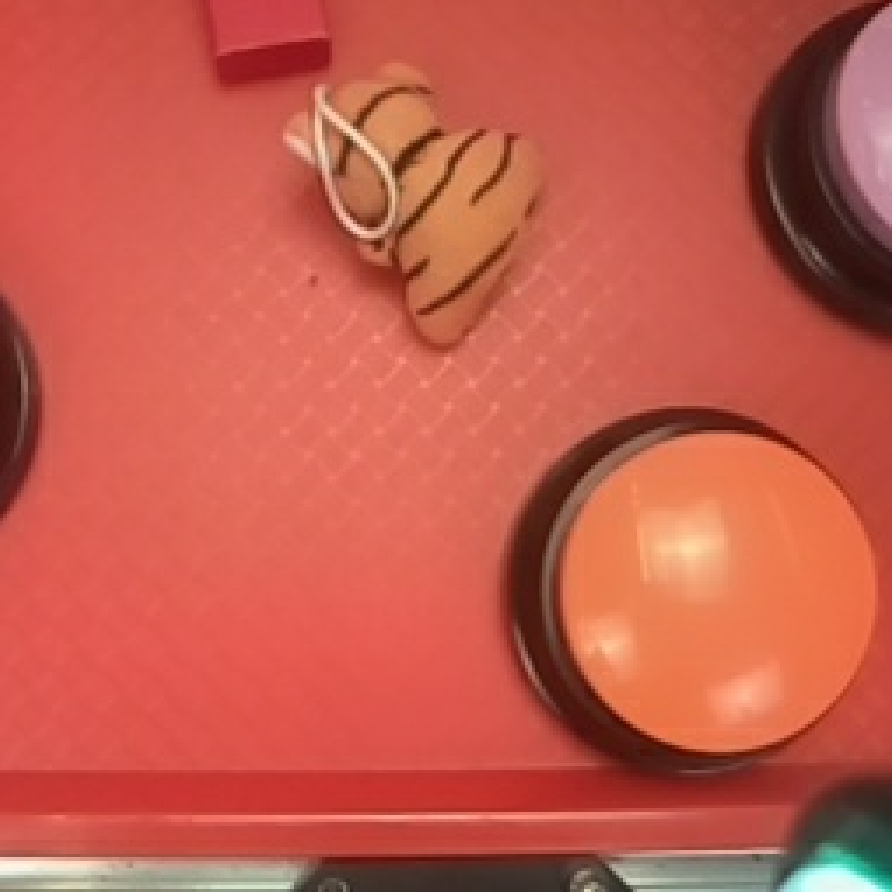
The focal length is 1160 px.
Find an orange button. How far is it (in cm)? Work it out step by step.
Location: (715, 568)
Edges: (601, 477), (829, 704)
Size in the image = sqrt((829 - 601)^2 + (704 - 477)^2) = 322 px
Real size ≈ 7.1 cm
Depth = focal length * real size / size in the image = 1160 * 7.1 / 322 = 25.6 cm
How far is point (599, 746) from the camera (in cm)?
28.0
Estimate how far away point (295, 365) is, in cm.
28.9
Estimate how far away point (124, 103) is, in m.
0.29
